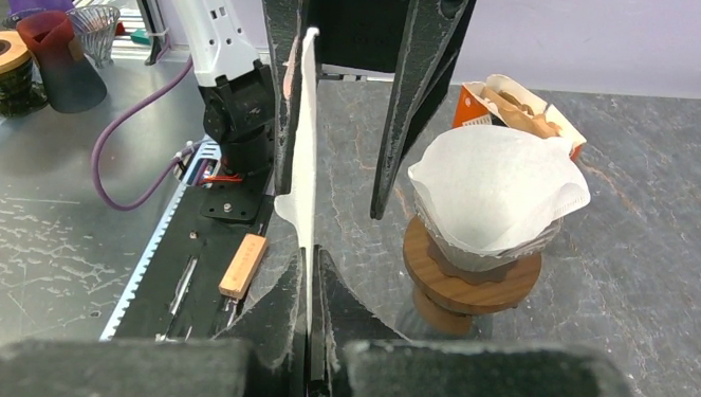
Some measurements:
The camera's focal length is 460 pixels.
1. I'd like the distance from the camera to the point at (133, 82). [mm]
757 millimetres.
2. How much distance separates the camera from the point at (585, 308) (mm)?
475 millimetres.
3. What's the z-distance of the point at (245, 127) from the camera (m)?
0.512 metres.
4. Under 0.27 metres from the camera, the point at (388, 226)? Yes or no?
No.
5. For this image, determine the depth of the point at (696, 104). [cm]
71.6 centimetres.
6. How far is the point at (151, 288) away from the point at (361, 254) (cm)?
23.2 centimetres.
